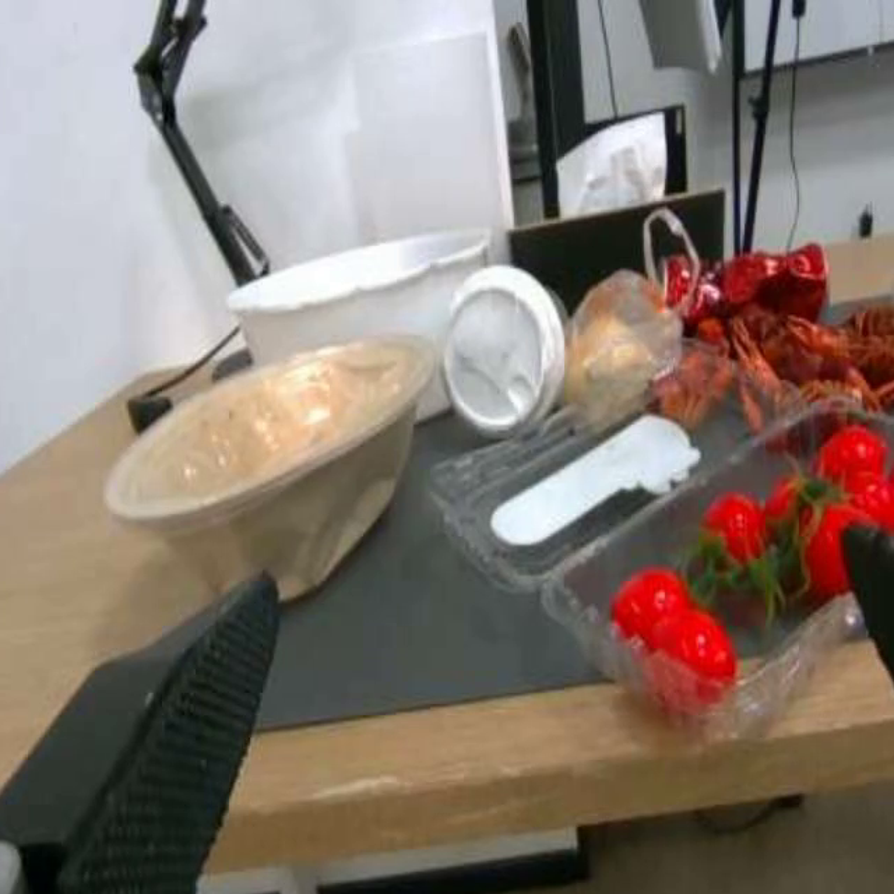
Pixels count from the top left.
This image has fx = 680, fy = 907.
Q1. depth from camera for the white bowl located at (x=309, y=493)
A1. about 298 mm

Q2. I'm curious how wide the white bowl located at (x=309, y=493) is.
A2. about 116 mm

